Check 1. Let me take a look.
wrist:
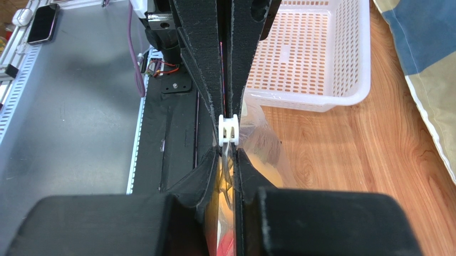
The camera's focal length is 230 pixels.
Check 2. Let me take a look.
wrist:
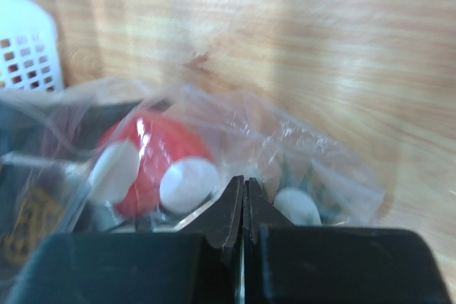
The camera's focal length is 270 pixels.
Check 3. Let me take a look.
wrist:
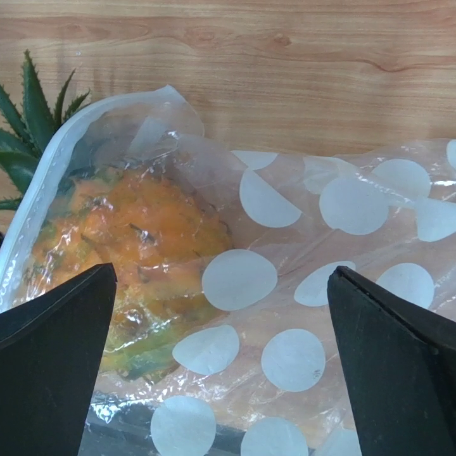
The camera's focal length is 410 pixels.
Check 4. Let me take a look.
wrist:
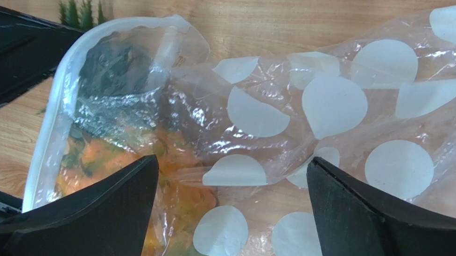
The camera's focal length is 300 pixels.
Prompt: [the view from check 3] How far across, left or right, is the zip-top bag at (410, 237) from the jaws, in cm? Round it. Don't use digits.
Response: Right: eleven centimetres

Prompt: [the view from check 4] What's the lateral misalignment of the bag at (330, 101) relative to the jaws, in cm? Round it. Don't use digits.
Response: Right: six centimetres

